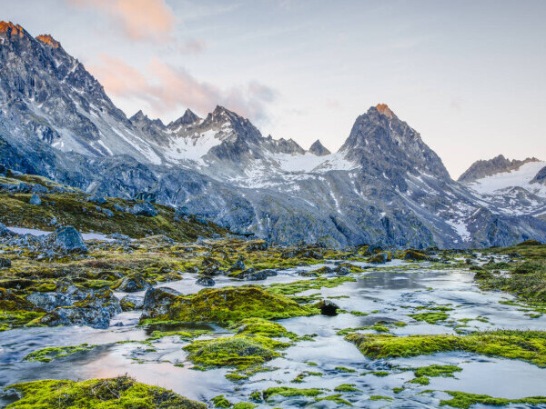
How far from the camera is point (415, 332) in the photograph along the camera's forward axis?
21643 millimetres

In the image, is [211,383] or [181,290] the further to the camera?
[181,290]

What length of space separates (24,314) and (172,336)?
11882 millimetres

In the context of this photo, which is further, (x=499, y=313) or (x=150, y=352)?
(x=499, y=313)

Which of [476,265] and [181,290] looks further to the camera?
[476,265]

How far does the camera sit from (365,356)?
17.1m

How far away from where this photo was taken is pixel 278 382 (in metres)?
13.5

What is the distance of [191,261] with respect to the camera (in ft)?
212

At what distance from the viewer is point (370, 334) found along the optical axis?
2002cm

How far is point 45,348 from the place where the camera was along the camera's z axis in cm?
1671

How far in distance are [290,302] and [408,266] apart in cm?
5457

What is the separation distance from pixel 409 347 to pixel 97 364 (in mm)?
14685

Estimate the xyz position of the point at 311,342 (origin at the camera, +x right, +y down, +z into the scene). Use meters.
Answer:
(2.13, 7.83, 19.71)

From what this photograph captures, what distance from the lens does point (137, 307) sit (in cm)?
2756

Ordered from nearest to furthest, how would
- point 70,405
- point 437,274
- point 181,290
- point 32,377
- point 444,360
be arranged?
point 70,405 → point 32,377 → point 444,360 → point 181,290 → point 437,274

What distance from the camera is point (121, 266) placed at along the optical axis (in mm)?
48148

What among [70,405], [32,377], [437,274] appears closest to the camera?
[70,405]

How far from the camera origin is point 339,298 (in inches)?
1390

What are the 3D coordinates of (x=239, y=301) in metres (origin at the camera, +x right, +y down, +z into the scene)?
(-2.75, 7.86, 27.64)

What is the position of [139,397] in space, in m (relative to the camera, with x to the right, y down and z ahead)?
(-4.40, 6.38, 11.00)

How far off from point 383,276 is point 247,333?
42.1 m

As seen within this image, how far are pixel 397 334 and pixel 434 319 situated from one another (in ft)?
19.0

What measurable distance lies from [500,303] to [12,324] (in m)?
38.2
